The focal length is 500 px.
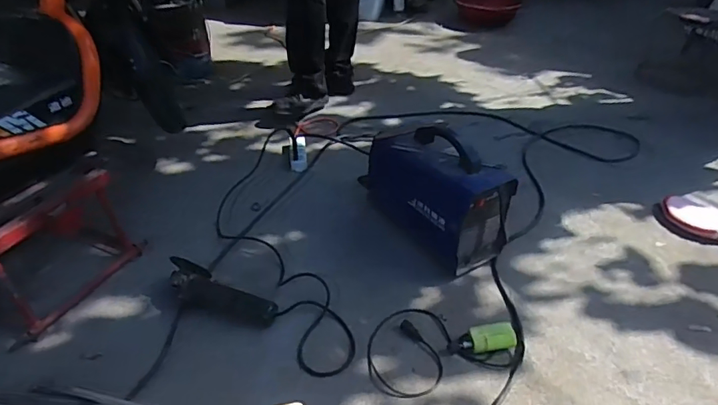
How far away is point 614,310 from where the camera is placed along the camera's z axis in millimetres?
1120

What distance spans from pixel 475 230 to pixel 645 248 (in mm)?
481

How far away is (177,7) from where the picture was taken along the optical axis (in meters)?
2.000

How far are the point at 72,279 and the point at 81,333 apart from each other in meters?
0.166

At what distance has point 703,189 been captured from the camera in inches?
58.38

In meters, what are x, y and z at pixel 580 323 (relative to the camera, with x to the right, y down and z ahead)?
(0.483, 0.263, 1.098)

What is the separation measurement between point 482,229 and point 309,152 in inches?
26.32

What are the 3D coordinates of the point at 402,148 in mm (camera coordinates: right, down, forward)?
(107, -131, 1230)

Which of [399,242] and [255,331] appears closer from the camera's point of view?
[255,331]

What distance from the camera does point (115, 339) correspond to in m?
1.041

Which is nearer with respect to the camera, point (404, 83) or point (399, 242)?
point (399, 242)

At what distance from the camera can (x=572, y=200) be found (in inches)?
56.96

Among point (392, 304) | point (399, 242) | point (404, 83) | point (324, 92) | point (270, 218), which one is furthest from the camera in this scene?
point (404, 83)

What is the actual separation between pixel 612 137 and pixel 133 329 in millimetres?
1583

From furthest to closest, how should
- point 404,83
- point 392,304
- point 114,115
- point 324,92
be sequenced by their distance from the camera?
point 404,83 > point 324,92 > point 114,115 > point 392,304

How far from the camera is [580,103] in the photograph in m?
1.933

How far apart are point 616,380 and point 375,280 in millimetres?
526

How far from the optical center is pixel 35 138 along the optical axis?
102.9 centimetres

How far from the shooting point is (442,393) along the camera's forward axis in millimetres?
960

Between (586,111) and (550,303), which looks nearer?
(550,303)

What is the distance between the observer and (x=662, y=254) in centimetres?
125.9

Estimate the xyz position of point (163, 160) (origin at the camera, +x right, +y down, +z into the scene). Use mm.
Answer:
(-633, -135, 1631)

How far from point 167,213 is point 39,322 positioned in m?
0.390
